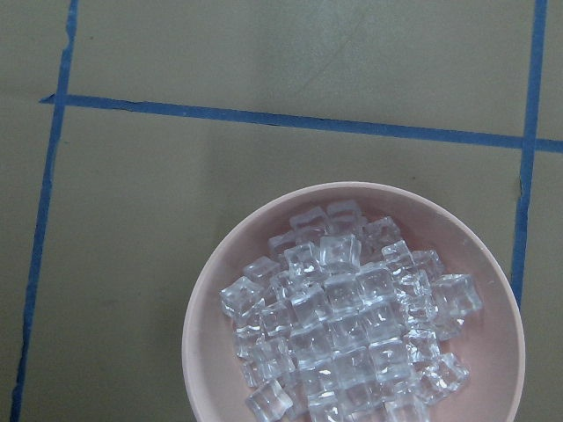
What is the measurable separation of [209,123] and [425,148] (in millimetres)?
184

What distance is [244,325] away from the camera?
0.296 meters

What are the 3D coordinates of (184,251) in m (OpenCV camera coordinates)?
(-0.084, 0.035, 0.349)

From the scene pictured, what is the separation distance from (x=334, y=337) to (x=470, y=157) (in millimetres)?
187

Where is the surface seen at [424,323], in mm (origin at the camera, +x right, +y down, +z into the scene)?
(98, 79, 282)

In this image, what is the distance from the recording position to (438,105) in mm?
341

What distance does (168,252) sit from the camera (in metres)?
0.349

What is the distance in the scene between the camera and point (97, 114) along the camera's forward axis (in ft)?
1.180

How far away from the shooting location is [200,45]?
1.170 ft

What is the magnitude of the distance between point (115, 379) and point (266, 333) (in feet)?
0.497

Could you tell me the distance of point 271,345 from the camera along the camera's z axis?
0.961 feet

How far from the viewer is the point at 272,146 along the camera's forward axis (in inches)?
13.71

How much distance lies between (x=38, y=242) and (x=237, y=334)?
201 millimetres

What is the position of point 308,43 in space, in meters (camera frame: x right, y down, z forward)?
(0.022, -0.143, 0.351)

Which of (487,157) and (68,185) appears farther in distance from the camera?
(68,185)

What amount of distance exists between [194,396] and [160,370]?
4.45 inches

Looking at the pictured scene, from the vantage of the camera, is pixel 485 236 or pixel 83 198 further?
pixel 83 198

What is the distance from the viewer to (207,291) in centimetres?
26.2

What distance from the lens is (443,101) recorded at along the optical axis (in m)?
0.341

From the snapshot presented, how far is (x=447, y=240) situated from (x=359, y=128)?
12.6 cm

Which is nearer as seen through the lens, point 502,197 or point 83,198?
point 502,197
